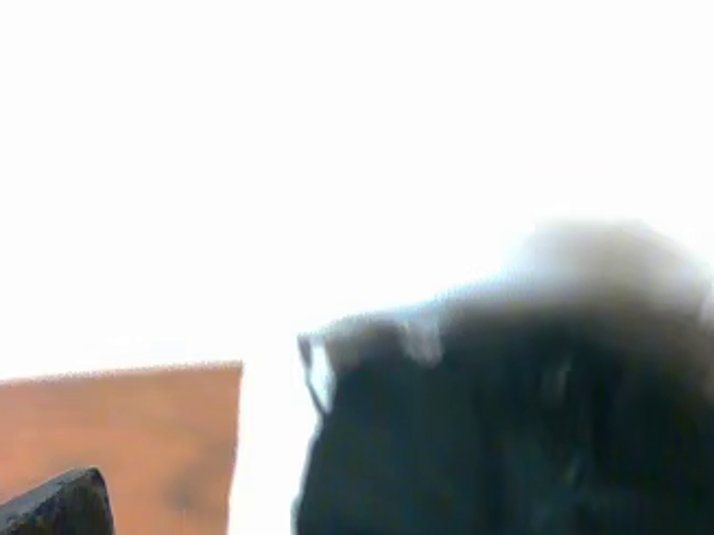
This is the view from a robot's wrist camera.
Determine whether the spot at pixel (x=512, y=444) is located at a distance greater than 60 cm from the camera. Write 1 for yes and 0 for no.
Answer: 0
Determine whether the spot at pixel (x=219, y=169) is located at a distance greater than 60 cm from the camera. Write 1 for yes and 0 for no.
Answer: 0
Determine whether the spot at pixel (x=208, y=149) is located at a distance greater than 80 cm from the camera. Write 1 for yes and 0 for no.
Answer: 0
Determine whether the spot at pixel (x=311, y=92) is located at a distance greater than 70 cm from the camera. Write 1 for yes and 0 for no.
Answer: 0
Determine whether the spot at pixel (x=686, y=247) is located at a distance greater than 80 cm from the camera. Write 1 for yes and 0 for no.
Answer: 0
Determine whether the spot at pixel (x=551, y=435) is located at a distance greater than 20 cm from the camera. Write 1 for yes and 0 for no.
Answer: 1
